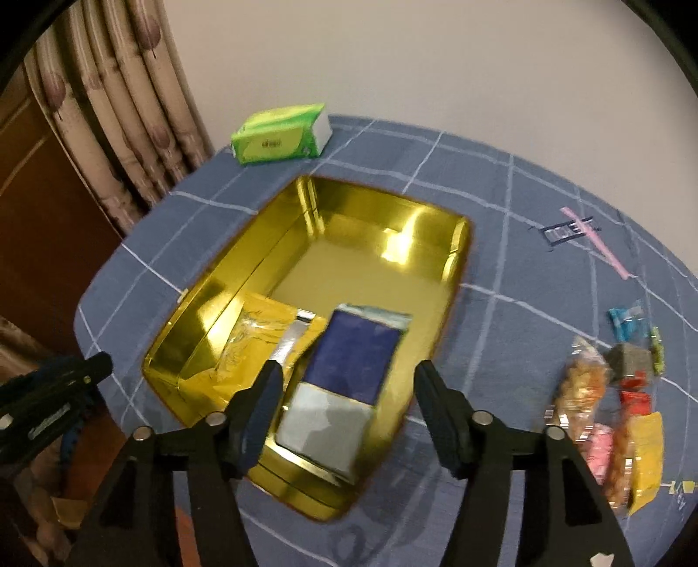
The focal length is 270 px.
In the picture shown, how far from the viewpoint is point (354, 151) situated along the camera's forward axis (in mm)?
352

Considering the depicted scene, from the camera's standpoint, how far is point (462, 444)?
64 mm

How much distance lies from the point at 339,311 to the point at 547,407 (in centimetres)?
18.4

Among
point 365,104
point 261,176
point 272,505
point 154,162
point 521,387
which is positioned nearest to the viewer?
point 272,505

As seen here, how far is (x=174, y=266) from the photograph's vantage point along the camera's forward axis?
0.27m

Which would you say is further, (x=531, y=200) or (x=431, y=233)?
(x=531, y=200)

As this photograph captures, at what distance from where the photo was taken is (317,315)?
204mm

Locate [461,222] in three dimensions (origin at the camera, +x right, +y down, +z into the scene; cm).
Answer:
(9.3, -6.0, 20.0)

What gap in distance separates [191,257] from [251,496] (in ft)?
0.83

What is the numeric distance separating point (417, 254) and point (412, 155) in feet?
0.62

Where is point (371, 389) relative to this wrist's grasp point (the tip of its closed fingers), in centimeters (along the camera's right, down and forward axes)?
(1.4, 2.4, 3.6)

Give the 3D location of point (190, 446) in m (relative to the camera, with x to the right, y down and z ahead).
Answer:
(-0.047, 0.045, 0.061)

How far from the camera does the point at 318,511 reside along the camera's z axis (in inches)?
4.35

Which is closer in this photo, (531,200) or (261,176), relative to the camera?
(531,200)

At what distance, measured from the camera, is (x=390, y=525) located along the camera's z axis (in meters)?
0.13

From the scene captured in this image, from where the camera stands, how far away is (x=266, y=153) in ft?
1.14

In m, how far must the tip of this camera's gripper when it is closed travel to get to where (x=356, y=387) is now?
0.04

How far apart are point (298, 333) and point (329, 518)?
0.13 meters

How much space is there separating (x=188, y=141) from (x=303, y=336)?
2.700ft

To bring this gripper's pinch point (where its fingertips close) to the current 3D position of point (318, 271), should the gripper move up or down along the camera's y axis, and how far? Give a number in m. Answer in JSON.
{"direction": "up", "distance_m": 0.059}

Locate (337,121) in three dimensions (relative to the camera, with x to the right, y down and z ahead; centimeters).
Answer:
(-1.9, -32.6, 42.5)

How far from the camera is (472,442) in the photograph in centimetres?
6.4

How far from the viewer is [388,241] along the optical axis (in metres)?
0.25

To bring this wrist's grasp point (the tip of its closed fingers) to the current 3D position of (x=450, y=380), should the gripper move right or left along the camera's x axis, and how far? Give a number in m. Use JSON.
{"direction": "right", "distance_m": 0.073}

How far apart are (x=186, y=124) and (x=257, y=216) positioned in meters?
0.72

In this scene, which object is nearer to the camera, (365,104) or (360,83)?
(360,83)

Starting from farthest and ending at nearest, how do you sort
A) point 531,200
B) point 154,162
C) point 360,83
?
point 154,162 > point 360,83 > point 531,200
